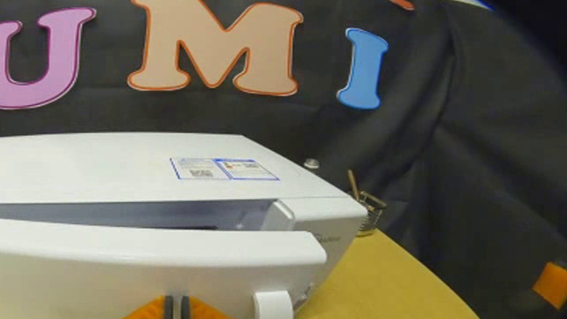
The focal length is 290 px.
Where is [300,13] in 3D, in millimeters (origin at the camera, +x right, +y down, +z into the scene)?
(70, -356, 547)

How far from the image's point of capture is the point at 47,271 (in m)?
0.094

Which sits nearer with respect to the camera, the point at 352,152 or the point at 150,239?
the point at 150,239

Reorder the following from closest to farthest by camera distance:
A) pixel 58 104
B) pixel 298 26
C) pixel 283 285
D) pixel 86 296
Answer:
pixel 86 296 → pixel 283 285 → pixel 58 104 → pixel 298 26

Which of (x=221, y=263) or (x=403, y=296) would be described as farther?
(x=403, y=296)

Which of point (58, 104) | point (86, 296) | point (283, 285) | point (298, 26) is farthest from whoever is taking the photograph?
point (298, 26)

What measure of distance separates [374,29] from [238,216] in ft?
1.990

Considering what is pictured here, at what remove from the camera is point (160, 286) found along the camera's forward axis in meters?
0.122

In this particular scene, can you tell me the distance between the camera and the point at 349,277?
48.7 cm

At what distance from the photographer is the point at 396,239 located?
0.791 metres

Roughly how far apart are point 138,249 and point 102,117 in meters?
0.479

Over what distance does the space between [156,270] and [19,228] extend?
82 mm

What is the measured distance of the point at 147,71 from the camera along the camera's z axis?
48.2 cm

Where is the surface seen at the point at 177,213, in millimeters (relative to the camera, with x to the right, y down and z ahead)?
(-70, 41, 174)

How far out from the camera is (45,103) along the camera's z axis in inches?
15.79

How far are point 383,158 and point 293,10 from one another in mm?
427

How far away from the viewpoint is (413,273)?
1.851 feet

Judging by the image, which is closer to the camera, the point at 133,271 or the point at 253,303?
the point at 133,271

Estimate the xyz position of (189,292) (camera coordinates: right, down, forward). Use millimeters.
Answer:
(-47, 82, 131)

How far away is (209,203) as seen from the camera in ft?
0.605

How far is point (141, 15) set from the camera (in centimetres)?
43.9

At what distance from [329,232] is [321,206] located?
0.084ft

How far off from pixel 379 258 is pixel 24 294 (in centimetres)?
63.8
